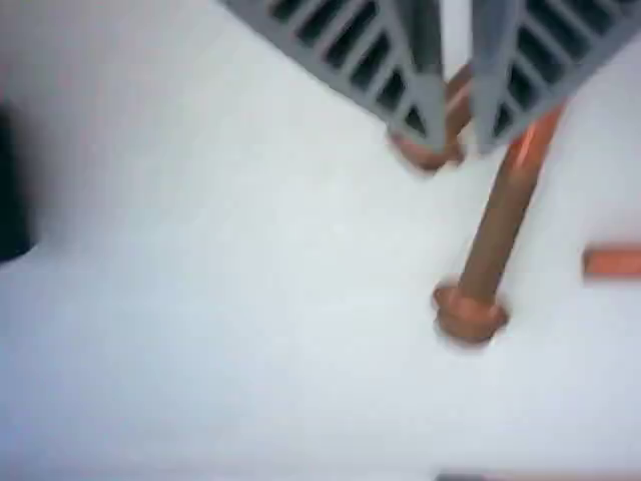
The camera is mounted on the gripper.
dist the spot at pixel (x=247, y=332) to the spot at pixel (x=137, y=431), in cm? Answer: The distance is about 5.9 centimeters.
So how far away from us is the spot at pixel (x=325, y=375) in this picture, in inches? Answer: That's 7.9 inches.
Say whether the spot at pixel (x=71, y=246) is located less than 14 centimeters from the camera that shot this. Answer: no
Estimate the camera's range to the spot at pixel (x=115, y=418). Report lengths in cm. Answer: I'd say 18.5 centimeters.
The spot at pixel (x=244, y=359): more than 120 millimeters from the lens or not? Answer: yes
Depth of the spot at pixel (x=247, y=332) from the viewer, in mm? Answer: I'd say 208 millimeters.
